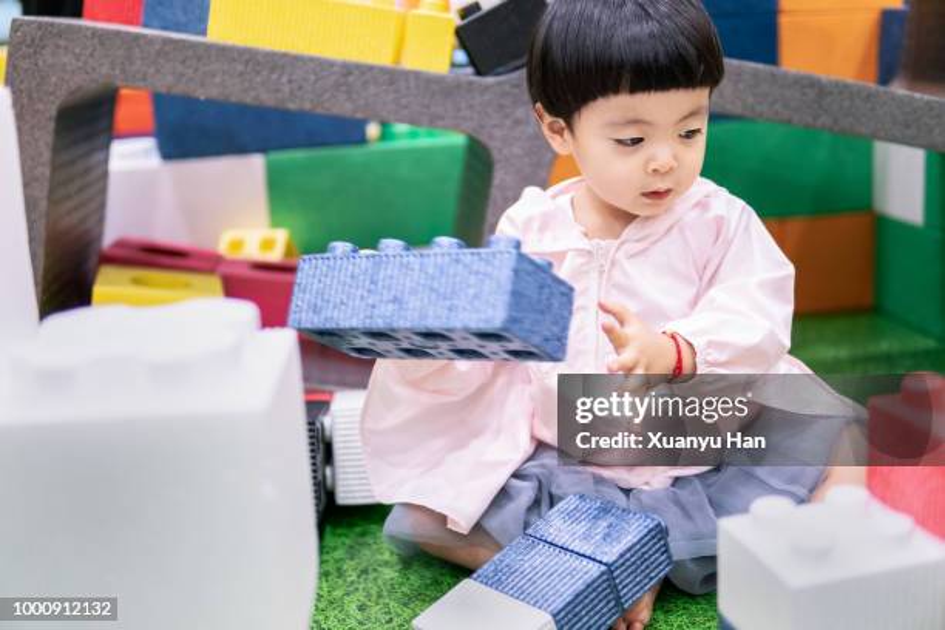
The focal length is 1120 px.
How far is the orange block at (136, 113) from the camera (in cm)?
196.0
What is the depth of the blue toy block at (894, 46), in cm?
151.8
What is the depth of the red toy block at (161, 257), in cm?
159.4
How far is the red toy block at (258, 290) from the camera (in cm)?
154.3
